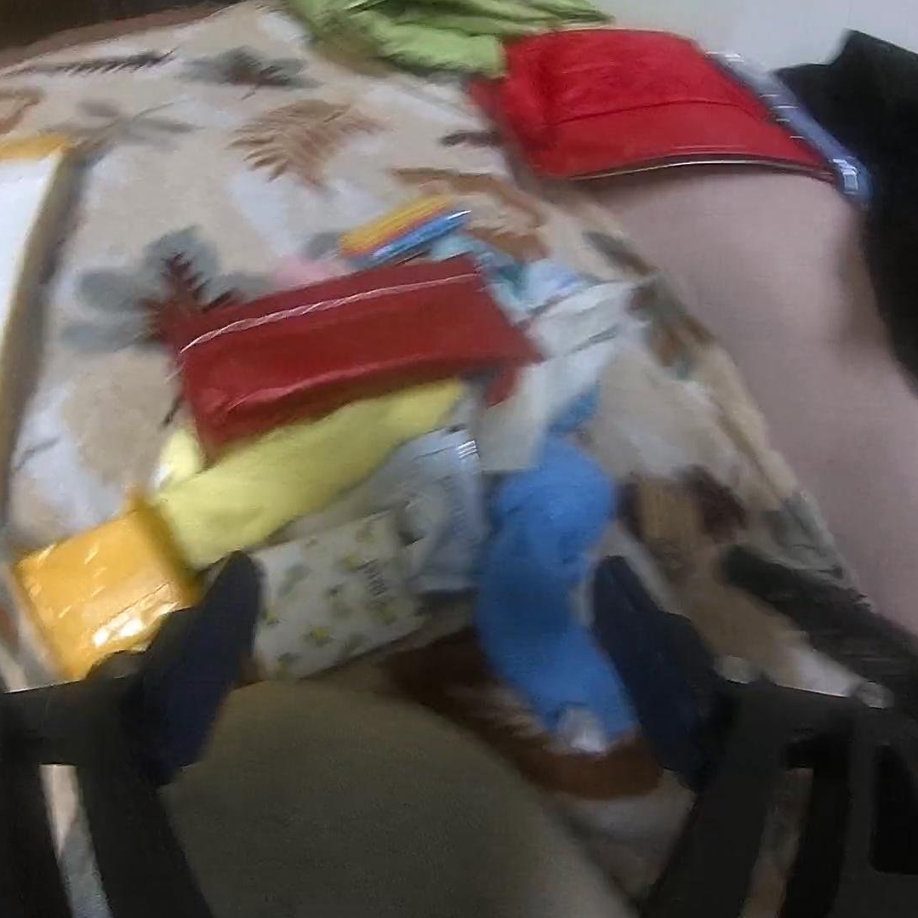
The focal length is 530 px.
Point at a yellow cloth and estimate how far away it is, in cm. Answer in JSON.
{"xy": [278, 477], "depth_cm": 21.1}
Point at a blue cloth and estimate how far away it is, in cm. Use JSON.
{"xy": [548, 512], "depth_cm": 23.4}
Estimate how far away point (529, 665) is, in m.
0.22
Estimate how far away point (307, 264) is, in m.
0.30
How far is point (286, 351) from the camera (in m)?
0.21
